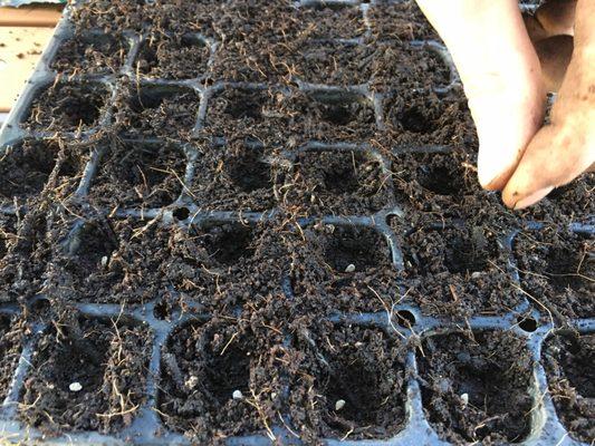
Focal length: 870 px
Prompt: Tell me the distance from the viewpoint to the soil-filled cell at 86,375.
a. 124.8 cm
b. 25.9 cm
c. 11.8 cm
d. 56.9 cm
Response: b

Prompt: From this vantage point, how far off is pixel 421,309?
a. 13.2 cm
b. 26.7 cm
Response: b

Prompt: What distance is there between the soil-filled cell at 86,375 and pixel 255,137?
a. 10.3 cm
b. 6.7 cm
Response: a

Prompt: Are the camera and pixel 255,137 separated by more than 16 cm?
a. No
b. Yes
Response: b

